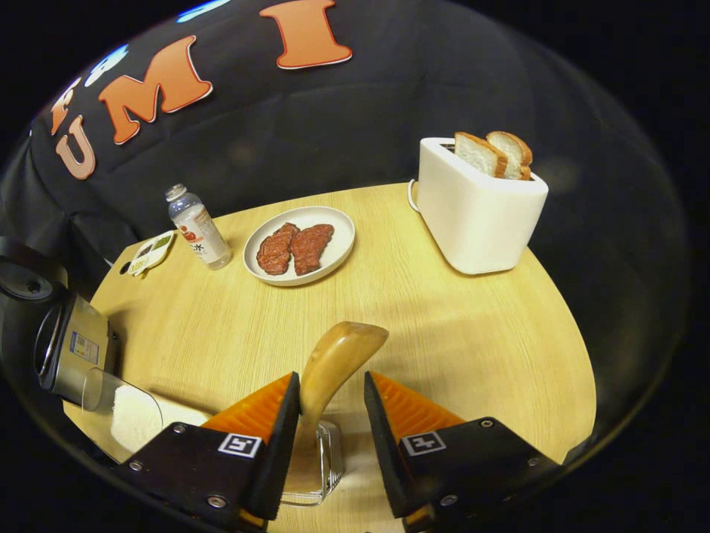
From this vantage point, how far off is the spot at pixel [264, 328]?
Roughly 0.300 meters

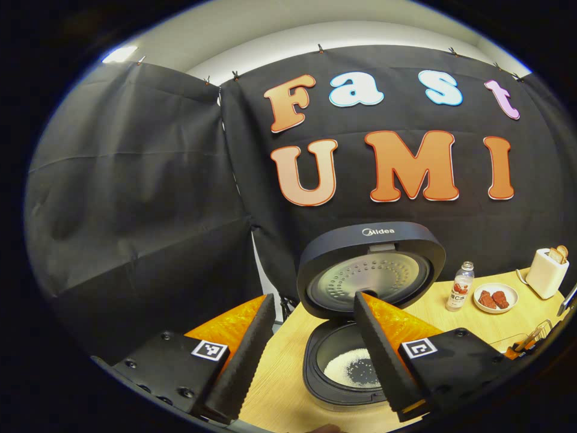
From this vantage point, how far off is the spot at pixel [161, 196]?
Roughly 0.623 meters

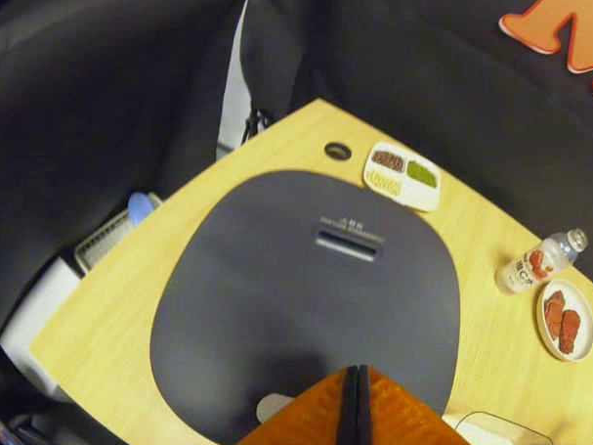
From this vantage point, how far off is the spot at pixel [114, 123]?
Roughly 0.702 meters

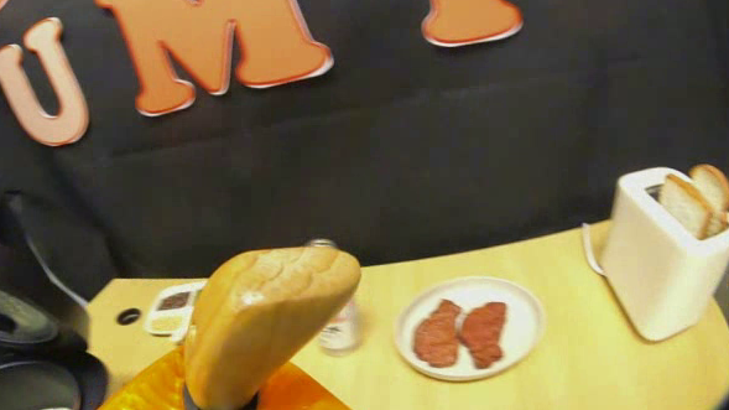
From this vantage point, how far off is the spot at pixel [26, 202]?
Roughly 0.809 meters

